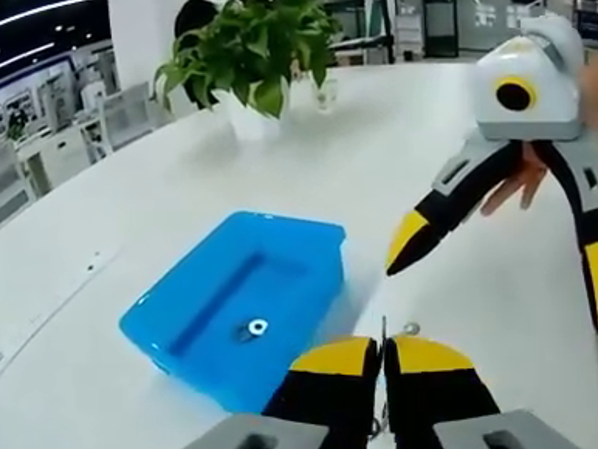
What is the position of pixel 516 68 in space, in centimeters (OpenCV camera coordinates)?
(12.3, -9.1, 14.3)

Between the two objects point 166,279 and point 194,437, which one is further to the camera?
point 166,279

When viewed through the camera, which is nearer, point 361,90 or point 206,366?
point 206,366

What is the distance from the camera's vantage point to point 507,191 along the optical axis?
0.230 metres

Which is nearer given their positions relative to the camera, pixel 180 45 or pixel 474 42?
pixel 180 45

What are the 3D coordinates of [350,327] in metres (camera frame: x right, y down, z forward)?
(0.037, 0.080, 0.243)

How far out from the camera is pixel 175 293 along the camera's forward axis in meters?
0.261

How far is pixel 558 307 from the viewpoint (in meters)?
0.192

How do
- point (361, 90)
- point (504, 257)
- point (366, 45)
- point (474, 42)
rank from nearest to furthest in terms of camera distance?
point (504, 257), point (361, 90), point (366, 45), point (474, 42)

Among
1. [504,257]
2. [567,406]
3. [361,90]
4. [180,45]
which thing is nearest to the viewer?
[567,406]

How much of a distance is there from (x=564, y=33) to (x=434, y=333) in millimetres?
228

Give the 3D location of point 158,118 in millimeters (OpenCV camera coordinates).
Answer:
(-1273, -866, 2586)

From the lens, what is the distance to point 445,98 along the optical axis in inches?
30.81

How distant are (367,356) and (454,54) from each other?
605.1 cm

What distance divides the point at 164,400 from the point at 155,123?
2790 millimetres

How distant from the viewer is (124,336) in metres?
0.272

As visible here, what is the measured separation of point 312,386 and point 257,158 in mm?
549

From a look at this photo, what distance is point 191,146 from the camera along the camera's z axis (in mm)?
769

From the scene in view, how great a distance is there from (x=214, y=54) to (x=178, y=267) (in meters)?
0.448

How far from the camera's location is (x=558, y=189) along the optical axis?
0.319 m

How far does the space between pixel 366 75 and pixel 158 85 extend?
990 mm

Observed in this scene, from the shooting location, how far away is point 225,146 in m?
0.703

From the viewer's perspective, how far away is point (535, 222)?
285mm
